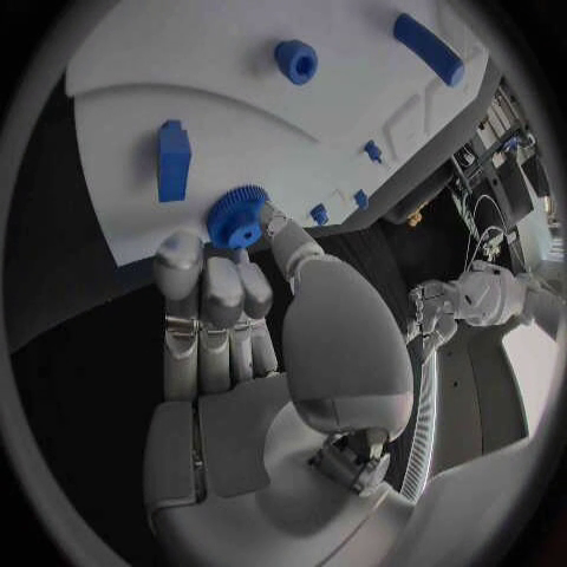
Between point [302, 210] and the blue block near [173, 160], the lens is nearest to the blue block near [173, 160].
Checking point [321, 176] against point [279, 139], the one with less depth is point [279, 139].
Point [197, 189] is at a depth of 9.4 centimeters.
